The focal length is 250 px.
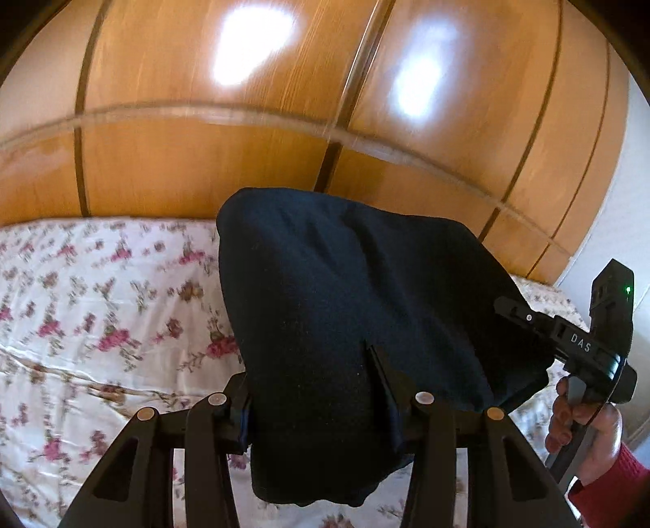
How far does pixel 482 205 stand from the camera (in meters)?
0.411

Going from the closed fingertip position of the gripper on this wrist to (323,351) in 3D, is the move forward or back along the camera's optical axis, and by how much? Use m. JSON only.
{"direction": "back", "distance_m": 0.030}

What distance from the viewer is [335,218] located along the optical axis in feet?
0.630

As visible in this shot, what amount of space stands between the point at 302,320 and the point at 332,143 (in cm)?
28.0

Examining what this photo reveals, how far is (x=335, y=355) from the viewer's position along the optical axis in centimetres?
10.1

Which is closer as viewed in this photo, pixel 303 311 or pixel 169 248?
pixel 303 311

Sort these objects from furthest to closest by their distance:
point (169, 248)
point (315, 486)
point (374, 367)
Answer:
point (169, 248)
point (374, 367)
point (315, 486)

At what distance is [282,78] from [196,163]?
15.6cm

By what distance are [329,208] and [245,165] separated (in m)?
0.173

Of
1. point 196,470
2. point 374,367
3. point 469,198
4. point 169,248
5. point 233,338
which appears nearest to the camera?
point 196,470

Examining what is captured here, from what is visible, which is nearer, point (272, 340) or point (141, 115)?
point (272, 340)

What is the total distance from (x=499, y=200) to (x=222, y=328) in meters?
0.548

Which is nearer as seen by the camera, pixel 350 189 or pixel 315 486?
pixel 315 486

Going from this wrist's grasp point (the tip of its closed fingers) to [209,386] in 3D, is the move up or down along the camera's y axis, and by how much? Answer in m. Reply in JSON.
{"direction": "down", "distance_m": 0.040}

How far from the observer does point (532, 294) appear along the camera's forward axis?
49.7 cm

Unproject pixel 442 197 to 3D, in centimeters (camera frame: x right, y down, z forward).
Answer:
(21.6, -15.1, 38.6)

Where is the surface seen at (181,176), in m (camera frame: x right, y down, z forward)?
(-0.190, -0.147, 0.282)

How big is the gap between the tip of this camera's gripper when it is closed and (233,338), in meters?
0.096

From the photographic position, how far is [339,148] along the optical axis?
30.6 centimetres

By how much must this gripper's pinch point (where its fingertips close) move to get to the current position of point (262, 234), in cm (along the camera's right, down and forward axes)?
(-3.6, -6.5, 2.2)

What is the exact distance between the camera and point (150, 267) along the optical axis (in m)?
0.219

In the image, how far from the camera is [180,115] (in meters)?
0.225

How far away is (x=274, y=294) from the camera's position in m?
0.118

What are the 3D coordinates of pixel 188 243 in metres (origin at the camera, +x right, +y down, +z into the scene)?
(-0.154, -0.047, 0.261)

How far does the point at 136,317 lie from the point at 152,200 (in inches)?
8.19

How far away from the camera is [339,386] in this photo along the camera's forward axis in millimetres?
91

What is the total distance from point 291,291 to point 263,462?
78 mm
